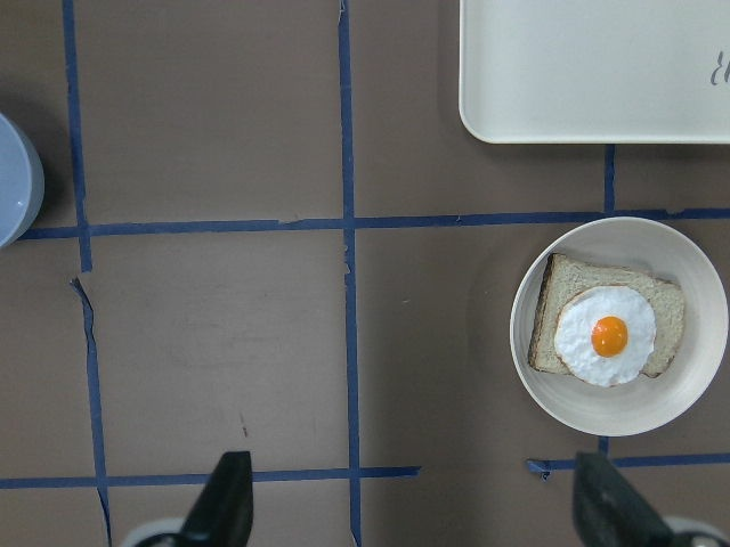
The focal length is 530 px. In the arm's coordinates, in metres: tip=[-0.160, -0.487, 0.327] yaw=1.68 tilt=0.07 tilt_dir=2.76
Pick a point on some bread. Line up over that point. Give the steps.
Bread: pixel (568, 276)
Spot straight below the gripper: (372, 319)
Error right in the picture ≈ 0.175 m
Error up in the picture ≈ 0.037 m
Picture right, in the arm's axes = (cos(yaw), sin(yaw)) = (cos(1.68), sin(1.68)) = (-0.109, 0.994)
Picture up, in the arm's axes = (-sin(yaw), cos(yaw)) = (-0.994, -0.109)
Move = error right * picture right + error up * picture up = 0.175 * (-0.109, 0.994) + 0.037 * (-0.994, -0.109) = (-0.056, 0.170) m
New position = tip + move = (-0.160, -0.487) + (-0.056, 0.170) = (-0.216, -0.317) m
Length of the move = sqrt((-0.056)^2 + 0.170^2) = 0.179 m
Lined up before moving (within 0.02 m)? 0.179 >= 0.02, so no
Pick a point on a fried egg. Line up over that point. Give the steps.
Fried egg: pixel (607, 325)
Spot straight below the gripper: (372, 319)
Error right in the picture ≈ 0.205 m
Error up in the picture ≈ -0.007 m
Picture right, in the arm's axes = (cos(yaw), sin(yaw)) = (cos(1.68), sin(1.68)) = (-0.109, 0.994)
Picture up, in the arm's axes = (-sin(yaw), cos(yaw)) = (-0.994, -0.109)
Move = error right * picture right + error up * picture up = 0.205 * (-0.109, 0.994) + (-0.007) * (-0.994, -0.109) = (-0.015, 0.205) m
New position = tip + move = (-0.160, -0.487) + (-0.015, 0.205) = (-0.175, -0.282) m
Length of the move = sqrt((-0.015)^2 + 0.205^2) = 0.206 m
Lined up before moving (within 0.02 m)? 0.206 >= 0.02, so no
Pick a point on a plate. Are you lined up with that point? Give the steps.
Plate: pixel (634, 407)
Spot straight below the gripper: (372, 319)
Error right in the picture ≈ 0.243 m
Error up in the picture ≈ -0.089 m
Picture right, in the arm's axes = (cos(yaw), sin(yaw)) = (cos(1.68), sin(1.68)) = (-0.109, 0.994)
Picture up, in the arm's axes = (-sin(yaw), cos(yaw)) = (-0.994, -0.109)
Move = error right * picture right + error up * picture up = 0.243 * (-0.109, 0.994) + (-0.089) * (-0.994, -0.109) = (0.062, 0.251) m
New position = tip + move = (-0.160, -0.487) + (0.062, 0.251) = (-0.098, -0.236) m
Length of the move = sqrt(0.062^2 + 0.251^2) = 0.259 m
Lined up (within 0.02 m)? 0.259 >= 0.02, so no
